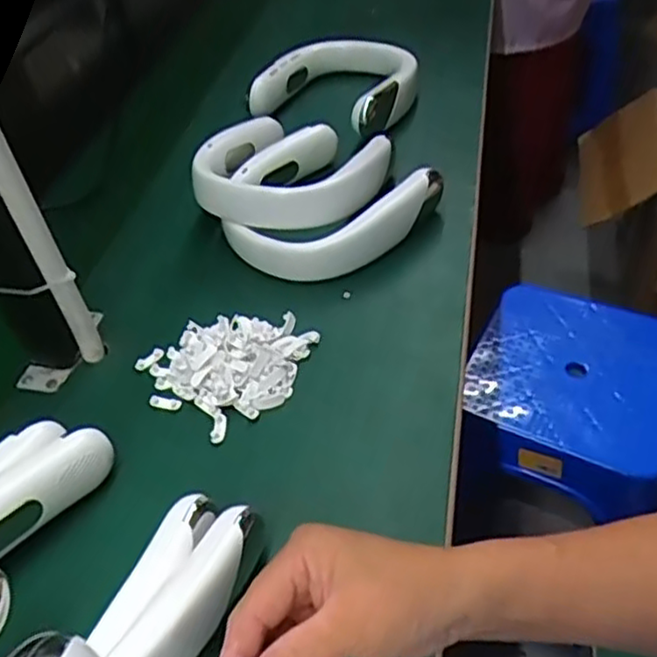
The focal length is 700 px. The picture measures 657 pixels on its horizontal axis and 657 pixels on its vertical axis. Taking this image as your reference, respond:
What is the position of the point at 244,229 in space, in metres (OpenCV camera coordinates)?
(-0.084, -0.099, 0.698)

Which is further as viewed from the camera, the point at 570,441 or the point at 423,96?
the point at 570,441

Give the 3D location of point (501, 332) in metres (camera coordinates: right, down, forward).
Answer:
(0.267, 0.006, 1.074)

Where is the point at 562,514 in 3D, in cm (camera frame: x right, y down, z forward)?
(31.1, 24.7, 92.4)

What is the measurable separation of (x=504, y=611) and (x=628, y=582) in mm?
71

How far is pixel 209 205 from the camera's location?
2.325 feet

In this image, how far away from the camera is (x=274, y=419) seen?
579mm

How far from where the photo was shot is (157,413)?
58.5 cm

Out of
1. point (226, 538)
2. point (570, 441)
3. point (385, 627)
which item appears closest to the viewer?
point (385, 627)

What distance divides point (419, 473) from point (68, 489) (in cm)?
26.1

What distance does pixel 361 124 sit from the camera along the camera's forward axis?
83.1 cm

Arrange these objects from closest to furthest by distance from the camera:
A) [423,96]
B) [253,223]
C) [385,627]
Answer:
[385,627]
[253,223]
[423,96]

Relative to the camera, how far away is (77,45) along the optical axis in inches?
70.58

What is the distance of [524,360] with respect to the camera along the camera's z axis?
1047 mm

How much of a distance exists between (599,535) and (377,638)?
14.8cm

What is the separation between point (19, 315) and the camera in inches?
23.49

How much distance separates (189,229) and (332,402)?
318 mm

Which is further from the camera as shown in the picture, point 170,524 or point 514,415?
point 514,415

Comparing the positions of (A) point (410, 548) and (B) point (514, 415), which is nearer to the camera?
(A) point (410, 548)

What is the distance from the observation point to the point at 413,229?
28.38 inches

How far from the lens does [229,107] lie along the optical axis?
106.0 centimetres

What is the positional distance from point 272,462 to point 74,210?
21.67 inches

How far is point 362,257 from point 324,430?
0.189 metres
